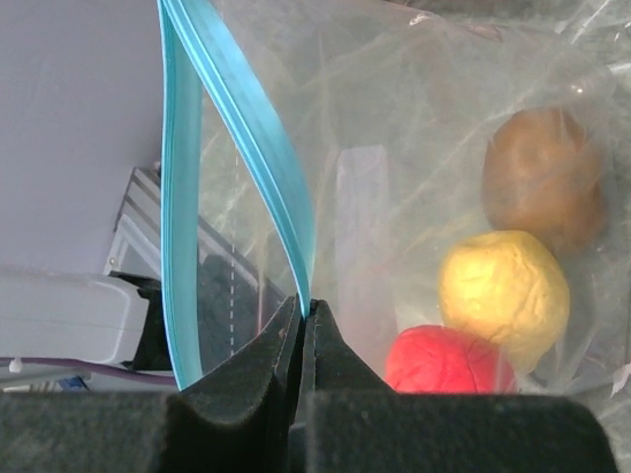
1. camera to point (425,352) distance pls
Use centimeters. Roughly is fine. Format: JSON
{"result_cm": 24}
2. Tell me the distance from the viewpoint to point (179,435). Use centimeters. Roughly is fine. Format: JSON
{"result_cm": 4}
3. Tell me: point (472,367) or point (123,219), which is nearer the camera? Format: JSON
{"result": "point (472,367)"}
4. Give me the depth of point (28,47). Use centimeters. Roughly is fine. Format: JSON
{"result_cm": 51}
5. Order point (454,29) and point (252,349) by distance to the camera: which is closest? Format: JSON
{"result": "point (252,349)"}
